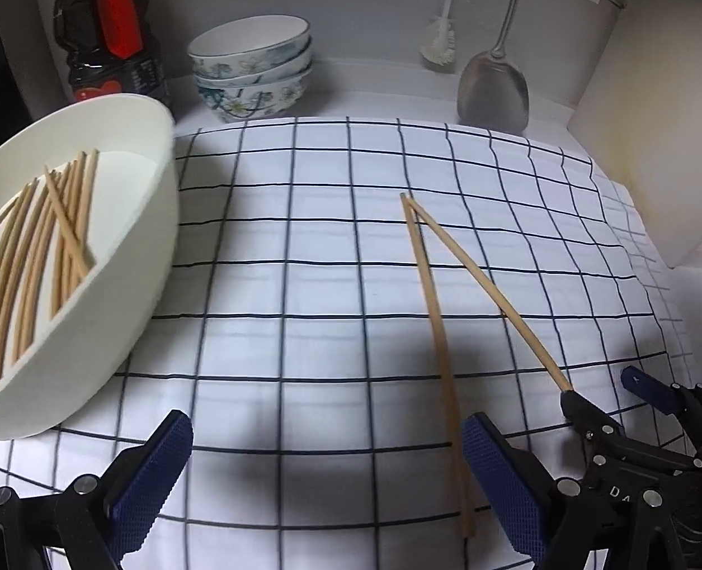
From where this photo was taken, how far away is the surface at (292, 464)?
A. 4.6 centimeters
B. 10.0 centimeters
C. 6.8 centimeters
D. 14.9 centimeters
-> D. 14.9 centimeters
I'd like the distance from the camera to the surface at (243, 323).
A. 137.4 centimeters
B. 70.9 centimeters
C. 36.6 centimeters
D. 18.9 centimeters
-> D. 18.9 centimeters
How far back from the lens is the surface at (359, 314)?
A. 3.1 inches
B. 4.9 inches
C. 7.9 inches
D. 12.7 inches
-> C. 7.9 inches
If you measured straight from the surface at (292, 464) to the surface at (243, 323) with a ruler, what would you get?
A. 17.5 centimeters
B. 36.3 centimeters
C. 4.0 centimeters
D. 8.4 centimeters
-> D. 8.4 centimeters
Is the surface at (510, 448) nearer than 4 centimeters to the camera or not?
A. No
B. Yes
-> A. No
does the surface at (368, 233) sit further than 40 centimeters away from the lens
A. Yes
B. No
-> B. No
